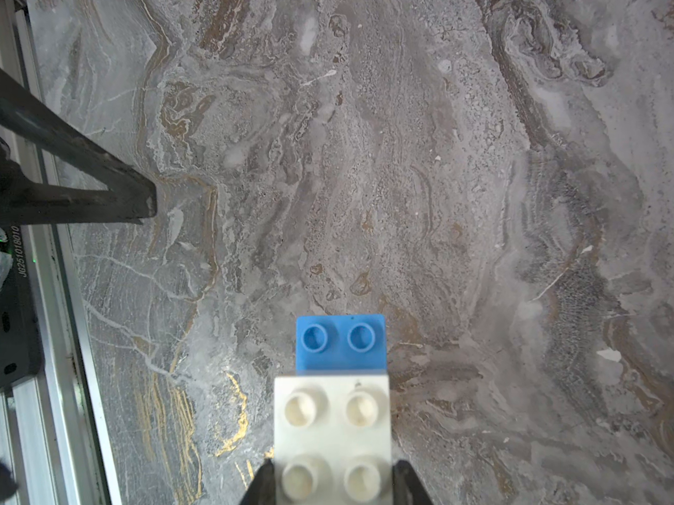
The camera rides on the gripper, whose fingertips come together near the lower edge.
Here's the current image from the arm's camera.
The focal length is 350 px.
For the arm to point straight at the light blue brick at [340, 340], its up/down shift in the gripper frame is 2.4 centimetres up.
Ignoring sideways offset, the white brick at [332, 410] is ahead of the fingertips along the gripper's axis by 0.7 centimetres.
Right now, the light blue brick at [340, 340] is 3.8 centimetres from the gripper tips.
